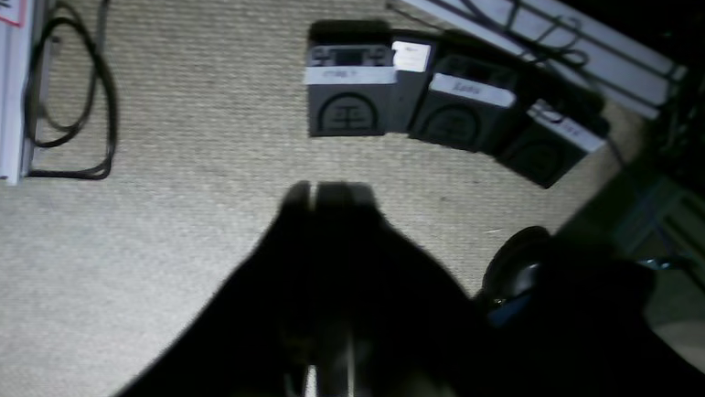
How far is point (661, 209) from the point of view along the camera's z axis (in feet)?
2.130

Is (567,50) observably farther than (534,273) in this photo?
No

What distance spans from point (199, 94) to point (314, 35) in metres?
0.142

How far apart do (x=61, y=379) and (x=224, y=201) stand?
1.503 ft

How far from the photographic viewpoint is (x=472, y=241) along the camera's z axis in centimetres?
69.3

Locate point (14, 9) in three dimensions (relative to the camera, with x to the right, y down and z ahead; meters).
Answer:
(-0.322, -0.178, 0.487)

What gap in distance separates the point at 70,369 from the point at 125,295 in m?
0.202

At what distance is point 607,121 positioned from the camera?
0.574 metres

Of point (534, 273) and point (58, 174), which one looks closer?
point (58, 174)

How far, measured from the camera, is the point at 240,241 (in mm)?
671

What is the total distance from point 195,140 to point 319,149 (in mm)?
145

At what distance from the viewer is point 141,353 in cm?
77.1

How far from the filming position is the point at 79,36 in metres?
0.518

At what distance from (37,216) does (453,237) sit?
544 mm

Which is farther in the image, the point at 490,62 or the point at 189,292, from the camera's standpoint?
the point at 189,292

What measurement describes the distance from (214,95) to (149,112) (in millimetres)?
77

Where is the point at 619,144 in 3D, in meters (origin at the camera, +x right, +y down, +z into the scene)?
(0.312, -0.062, 0.601)

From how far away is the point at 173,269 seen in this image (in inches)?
27.06

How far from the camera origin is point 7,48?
50.4 centimetres

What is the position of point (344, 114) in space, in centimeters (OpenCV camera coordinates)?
(-0.9, -9.0, 56.0)

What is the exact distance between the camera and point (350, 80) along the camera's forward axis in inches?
21.22
